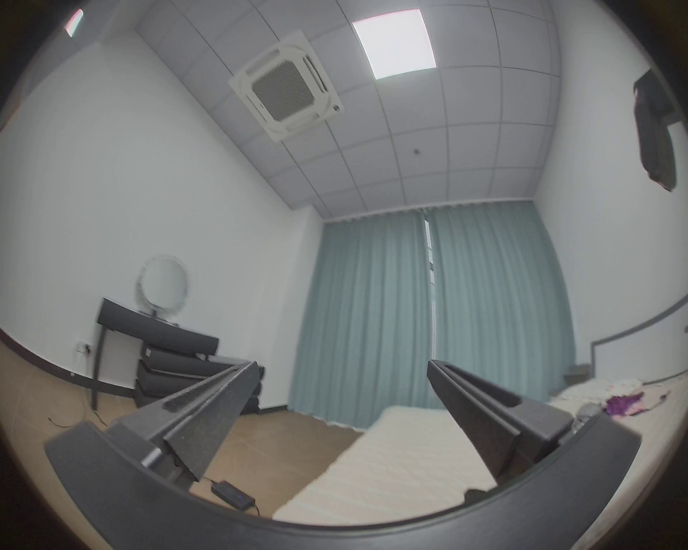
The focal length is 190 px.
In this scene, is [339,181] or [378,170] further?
[339,181]

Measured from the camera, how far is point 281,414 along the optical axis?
1.737 m

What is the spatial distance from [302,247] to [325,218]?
82.7cm

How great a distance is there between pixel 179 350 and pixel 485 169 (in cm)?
357.4

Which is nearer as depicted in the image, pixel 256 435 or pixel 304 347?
pixel 256 435

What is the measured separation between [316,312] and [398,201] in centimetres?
193.6

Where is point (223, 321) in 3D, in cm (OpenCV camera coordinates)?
(-132.1, 50.6, 180.1)

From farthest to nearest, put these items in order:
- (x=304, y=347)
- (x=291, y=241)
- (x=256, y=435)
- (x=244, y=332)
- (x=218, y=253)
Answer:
(x=291, y=241) > (x=304, y=347) > (x=244, y=332) > (x=218, y=253) > (x=256, y=435)

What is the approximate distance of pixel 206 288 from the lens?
5.433ft

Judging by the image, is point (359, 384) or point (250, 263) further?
point (250, 263)

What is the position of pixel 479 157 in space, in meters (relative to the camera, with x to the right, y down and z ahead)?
(1.555, -1.356, 1.598)

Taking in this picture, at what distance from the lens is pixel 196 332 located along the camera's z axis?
3.949 ft

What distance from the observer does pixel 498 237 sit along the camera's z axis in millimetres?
1873

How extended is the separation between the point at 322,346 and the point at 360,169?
2.240 metres

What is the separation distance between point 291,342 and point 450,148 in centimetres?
295.4

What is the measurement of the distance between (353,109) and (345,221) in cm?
173.4

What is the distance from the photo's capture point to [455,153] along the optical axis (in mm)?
1656

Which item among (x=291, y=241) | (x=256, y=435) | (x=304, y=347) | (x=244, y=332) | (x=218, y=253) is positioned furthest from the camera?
(x=291, y=241)

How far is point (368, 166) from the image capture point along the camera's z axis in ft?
6.758

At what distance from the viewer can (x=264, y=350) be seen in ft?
6.340

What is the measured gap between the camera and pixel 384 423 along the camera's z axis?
0.942 m

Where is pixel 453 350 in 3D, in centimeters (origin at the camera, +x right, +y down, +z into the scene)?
(109.8, 74.3, 160.9)

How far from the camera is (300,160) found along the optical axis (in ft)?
6.779
